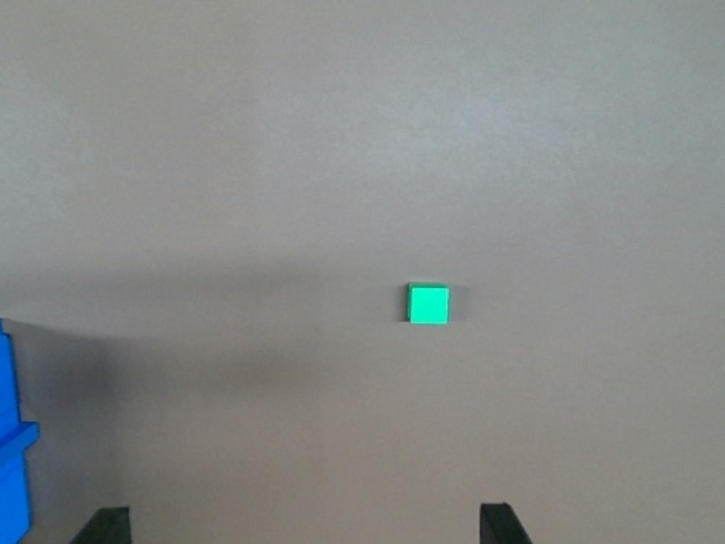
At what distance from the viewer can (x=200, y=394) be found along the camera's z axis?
2.019ft

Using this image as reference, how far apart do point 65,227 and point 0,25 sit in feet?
0.649

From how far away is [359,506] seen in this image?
0.634 m

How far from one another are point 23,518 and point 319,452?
0.330 metres

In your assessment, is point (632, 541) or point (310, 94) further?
point (632, 541)

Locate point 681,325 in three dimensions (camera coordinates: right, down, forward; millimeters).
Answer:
(323, 55, 604)

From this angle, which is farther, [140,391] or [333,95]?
[140,391]

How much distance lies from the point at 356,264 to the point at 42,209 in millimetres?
321

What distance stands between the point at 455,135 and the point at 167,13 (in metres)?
0.295

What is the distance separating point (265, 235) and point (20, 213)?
0.250m

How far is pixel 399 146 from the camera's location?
0.579 m

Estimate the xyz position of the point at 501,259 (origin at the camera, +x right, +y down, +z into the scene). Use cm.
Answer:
(13.8, -1.2, 59.5)

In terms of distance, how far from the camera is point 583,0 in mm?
559

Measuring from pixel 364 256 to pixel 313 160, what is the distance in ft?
0.349

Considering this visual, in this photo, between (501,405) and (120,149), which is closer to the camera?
(120,149)

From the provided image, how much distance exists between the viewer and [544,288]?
59.9 cm

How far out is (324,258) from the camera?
595mm

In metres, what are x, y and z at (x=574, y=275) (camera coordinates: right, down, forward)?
(0.211, 0.004, 0.597)

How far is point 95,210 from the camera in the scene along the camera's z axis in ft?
1.928

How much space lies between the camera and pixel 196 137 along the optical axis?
1.894 ft

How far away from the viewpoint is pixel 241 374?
612mm
